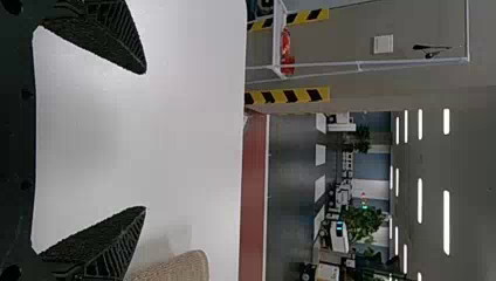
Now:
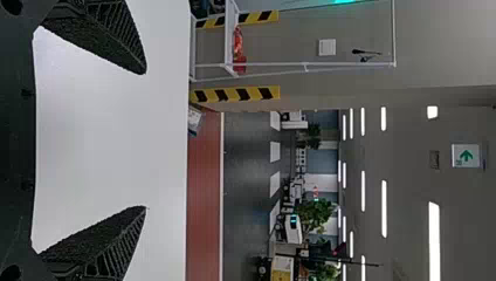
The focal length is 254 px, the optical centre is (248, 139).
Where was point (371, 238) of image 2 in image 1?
[429, 253]
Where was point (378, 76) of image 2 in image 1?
[445, 74]
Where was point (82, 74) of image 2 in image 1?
[149, 79]
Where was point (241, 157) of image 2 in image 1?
[286, 160]
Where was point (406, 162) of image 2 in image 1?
[476, 170]
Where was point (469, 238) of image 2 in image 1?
out of view
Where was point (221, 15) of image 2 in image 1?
[269, 17]
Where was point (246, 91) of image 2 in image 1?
[293, 93]
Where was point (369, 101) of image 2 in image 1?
[432, 102]
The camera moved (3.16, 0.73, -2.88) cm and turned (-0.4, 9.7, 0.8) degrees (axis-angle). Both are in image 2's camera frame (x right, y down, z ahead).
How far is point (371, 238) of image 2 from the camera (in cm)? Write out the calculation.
Same point in image 1: (429, 253)
Lens distortion: small
With the camera's turn undone = (429, 253) rotated by (0.4, -9.7, -0.8) degrees = (372, 238)
Parallax in x = 372 - 371 = 1 px, too small to triangulate
Estimated depth ≈ 691.6 cm
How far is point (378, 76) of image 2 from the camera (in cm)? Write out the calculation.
Same point in image 1: (445, 74)
Lens distortion: small
With the camera's turn undone = (445, 74) rotated by (0.4, -9.7, -0.8) degrees = (383, 77)
Parallax in x = 383 - 378 = 5 px, too small to triangulate
Estimated depth ≈ 183.3 cm
